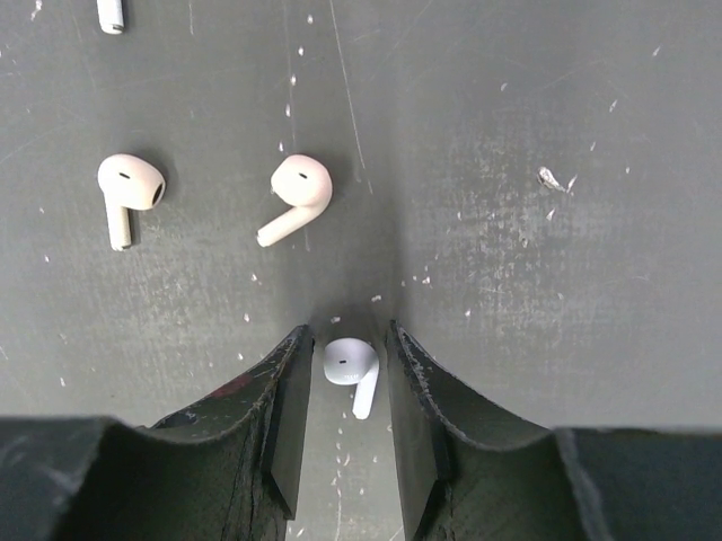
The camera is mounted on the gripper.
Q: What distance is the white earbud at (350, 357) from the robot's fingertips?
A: approx. 8 mm
